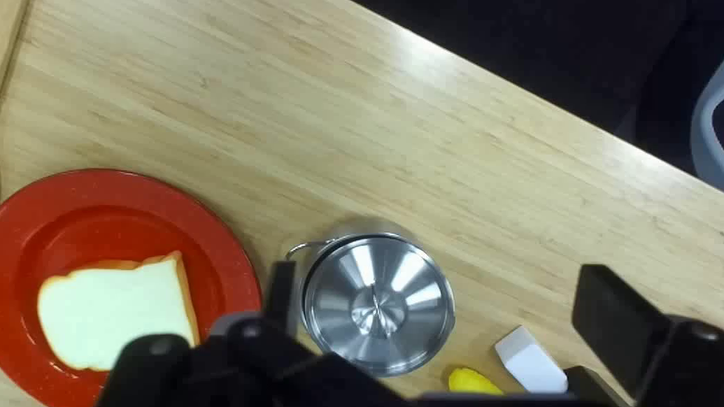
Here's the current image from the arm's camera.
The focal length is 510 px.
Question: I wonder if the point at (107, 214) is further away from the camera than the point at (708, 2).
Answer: no

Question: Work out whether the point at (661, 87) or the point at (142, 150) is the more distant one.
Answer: the point at (661, 87)

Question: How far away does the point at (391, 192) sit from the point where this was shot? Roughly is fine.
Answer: 452 mm

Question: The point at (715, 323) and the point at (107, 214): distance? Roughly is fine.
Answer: 581 mm

